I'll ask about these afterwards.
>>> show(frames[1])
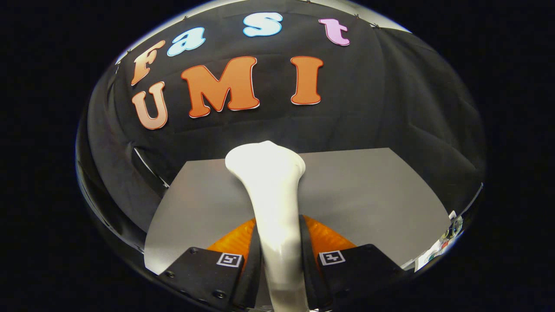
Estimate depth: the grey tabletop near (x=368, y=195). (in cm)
From the lens, the grey tabletop near (x=368, y=195) is about 17.1 centimeters away.
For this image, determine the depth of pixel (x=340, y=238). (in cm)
The camera depth at pixel (x=340, y=238) is 9.0 centimeters.
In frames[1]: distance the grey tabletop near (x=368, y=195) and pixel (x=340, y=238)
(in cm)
The distance separating the grey tabletop near (x=368, y=195) and pixel (x=340, y=238) is roughly 11.5 centimeters.
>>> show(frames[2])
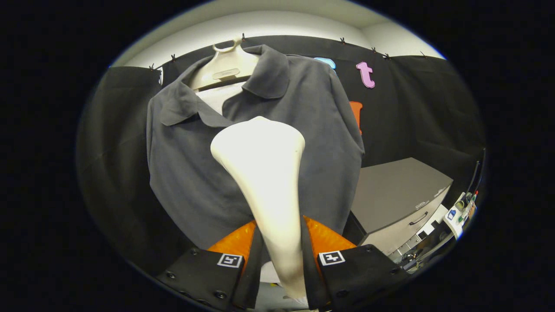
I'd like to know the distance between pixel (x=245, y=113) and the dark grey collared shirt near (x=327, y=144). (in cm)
Between pixel (x=245, y=113) and the dark grey collared shirt near (x=327, y=144), the distance is 14.6 centimeters.
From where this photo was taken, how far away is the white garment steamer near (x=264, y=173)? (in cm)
The image puts the white garment steamer near (x=264, y=173) at a depth of 11.4 centimeters.
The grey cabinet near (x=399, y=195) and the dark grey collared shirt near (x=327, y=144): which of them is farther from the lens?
Between the grey cabinet near (x=399, y=195) and the dark grey collared shirt near (x=327, y=144), the greater distance from the camera belongs to the grey cabinet.
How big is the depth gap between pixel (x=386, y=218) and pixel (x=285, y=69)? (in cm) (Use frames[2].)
Depth-wise, pixel (x=386, y=218) exceeds pixel (x=285, y=69) by 5.7 centimeters.
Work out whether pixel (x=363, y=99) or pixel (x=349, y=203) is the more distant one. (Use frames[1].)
Of pixel (x=363, y=99) and pixel (x=349, y=203), the one with the larger depth is pixel (x=363, y=99).
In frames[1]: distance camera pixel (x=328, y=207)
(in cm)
The image puts pixel (x=328, y=207) at a depth of 16.1 centimeters.
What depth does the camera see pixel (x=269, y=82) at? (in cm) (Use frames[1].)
The distance between the lens and pixel (x=269, y=82) is 57.7 centimeters.
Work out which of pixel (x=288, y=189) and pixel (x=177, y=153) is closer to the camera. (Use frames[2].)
Of pixel (x=177, y=153) and pixel (x=288, y=189), the one nearer the lens is pixel (x=288, y=189).
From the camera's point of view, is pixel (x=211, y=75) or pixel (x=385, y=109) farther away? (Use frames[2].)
Given pixel (x=385, y=109) and pixel (x=211, y=75), the farther one from the lens is pixel (x=385, y=109).
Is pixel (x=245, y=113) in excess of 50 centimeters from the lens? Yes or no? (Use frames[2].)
No.
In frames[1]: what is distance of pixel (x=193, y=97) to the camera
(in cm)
Pixel (x=193, y=97) is at a depth of 52.7 centimeters.
